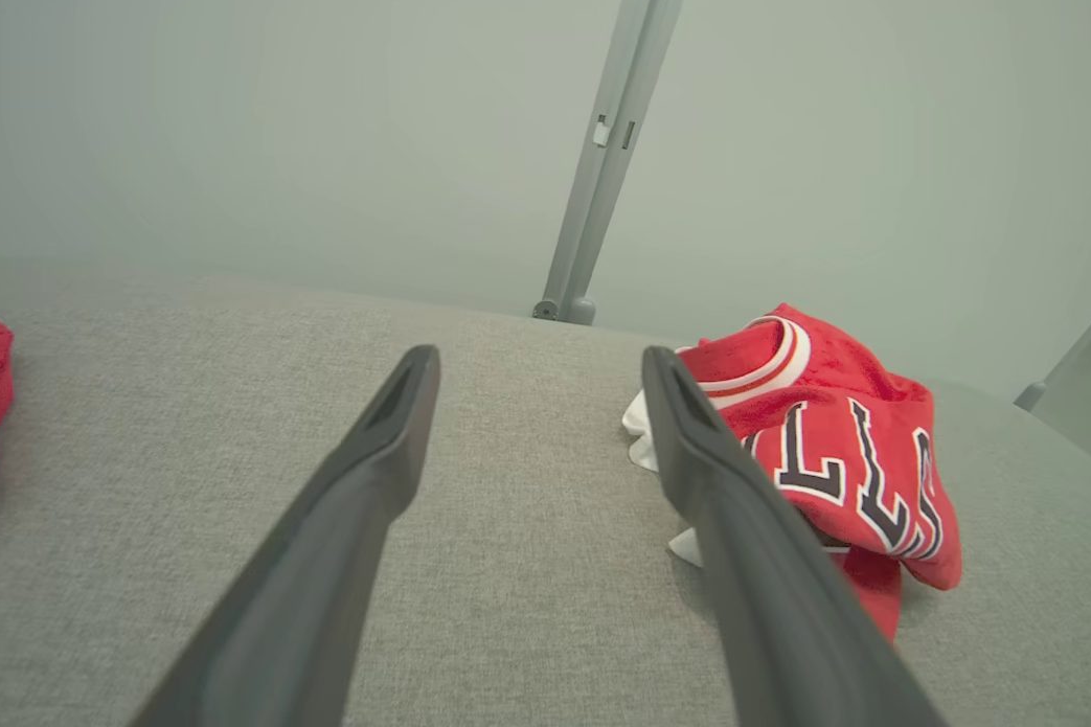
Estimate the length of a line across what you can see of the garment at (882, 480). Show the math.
Real span ≈ 15.3 cm
Edges: (760, 317), (958, 581)
Span in the image = √((958 − 760)² + (581 − 317)²) = 330 px
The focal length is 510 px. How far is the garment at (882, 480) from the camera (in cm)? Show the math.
Depth = focal length × real span / span in the image = 510 × 15.3 / 330 = 23.6 cm
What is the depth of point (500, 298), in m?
0.753
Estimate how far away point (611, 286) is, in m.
0.781
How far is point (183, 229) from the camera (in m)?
0.650
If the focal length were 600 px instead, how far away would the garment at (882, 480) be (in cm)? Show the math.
Depth = focal length × real span / span in the image = 600 × 15.3 / 330 = 27.8 cm
